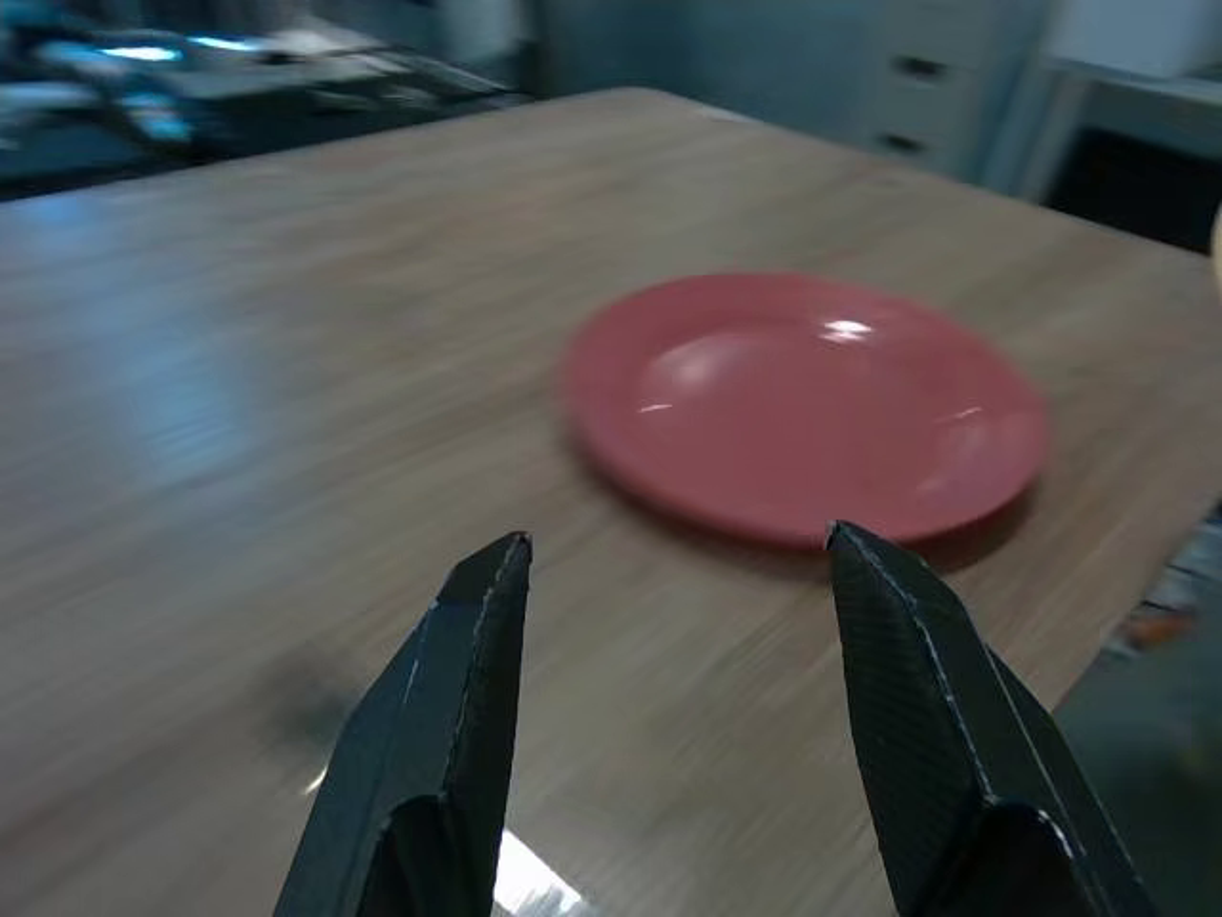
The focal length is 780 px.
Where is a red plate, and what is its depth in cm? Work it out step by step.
Pixel: (749, 421)
Endpoints: (569, 410), (1043, 410)
Span in the image = 1043 − 569 = 474 px
Actual span ≈ 20.1 cm
Depth = focal length × actual span ÷ span in the image = 780 × 20.1 ÷ 474 = 33.1 cm
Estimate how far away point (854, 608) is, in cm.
9.8
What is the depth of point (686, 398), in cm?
33.7
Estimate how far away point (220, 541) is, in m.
0.27
